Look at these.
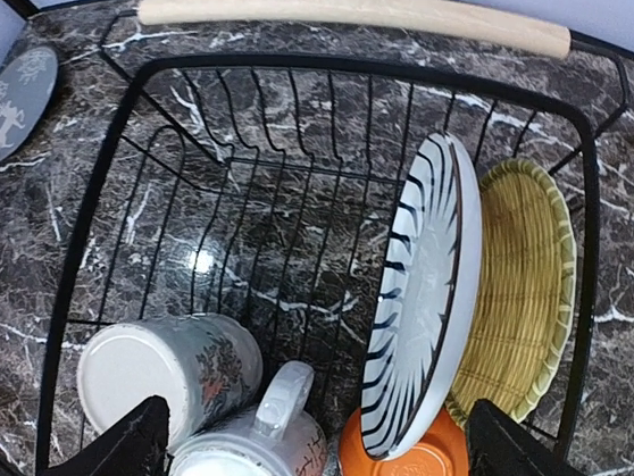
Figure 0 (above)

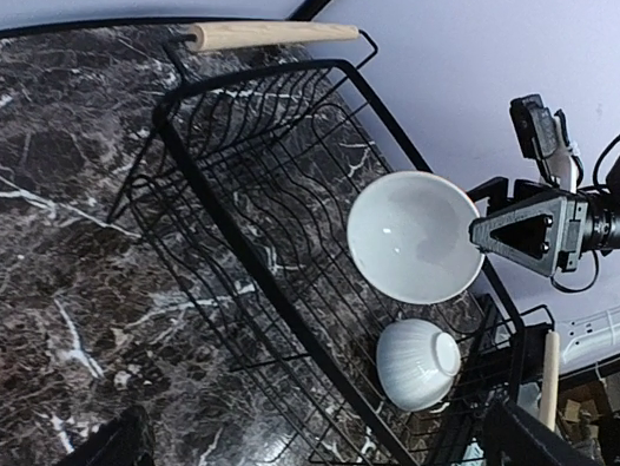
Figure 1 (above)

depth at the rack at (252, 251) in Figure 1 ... 0.235 m.
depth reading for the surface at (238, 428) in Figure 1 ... 0.337 m.
